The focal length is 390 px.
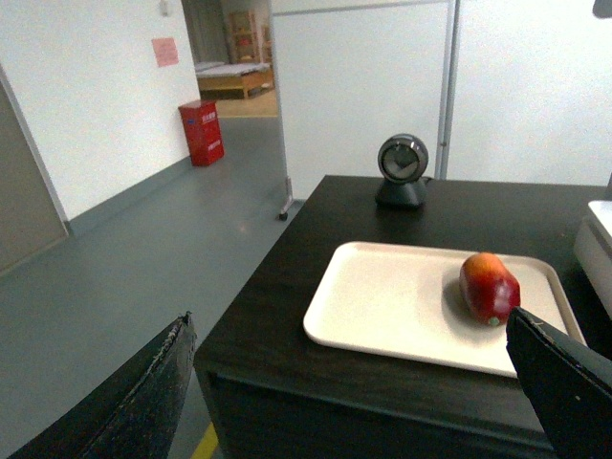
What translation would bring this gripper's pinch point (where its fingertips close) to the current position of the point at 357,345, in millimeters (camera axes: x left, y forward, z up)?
(-38, 332, -98)

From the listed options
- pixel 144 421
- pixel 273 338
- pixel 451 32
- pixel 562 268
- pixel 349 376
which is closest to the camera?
pixel 144 421

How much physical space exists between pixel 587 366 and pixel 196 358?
43.3 centimetres

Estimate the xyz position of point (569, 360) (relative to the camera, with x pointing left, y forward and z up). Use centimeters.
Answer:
(-5.2, 7.8, -2.5)

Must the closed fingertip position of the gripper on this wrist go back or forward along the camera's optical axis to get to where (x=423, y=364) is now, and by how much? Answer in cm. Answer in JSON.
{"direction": "forward", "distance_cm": 31.4}

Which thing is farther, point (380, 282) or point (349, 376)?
point (380, 282)

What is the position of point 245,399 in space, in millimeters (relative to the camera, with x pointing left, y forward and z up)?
(81, 441, -185)

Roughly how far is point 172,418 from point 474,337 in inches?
16.35

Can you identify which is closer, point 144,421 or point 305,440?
point 144,421

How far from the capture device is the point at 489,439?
359 mm

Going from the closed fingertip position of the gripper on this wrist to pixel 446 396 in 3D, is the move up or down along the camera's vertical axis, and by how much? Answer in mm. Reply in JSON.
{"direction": "down", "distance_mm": 134}

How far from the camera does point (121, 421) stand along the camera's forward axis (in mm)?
70

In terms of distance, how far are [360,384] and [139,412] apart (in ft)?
1.16

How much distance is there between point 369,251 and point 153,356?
0.54 metres

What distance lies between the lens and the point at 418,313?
1.575ft

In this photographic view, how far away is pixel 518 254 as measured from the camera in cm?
57.5

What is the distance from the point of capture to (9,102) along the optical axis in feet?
6.25

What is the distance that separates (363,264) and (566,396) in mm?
504

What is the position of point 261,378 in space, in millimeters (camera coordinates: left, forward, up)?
(59, 421, -153)

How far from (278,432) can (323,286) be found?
0.615 ft

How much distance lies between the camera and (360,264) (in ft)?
1.92

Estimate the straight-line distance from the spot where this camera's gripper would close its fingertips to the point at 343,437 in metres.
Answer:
0.37

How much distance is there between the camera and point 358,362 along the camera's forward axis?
1.390ft

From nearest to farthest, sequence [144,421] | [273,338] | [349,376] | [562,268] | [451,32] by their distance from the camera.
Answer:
[144,421]
[349,376]
[273,338]
[562,268]
[451,32]

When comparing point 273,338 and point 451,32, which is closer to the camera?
point 273,338

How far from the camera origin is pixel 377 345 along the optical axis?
0.44 m

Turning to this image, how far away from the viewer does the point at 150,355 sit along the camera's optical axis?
3.25 inches
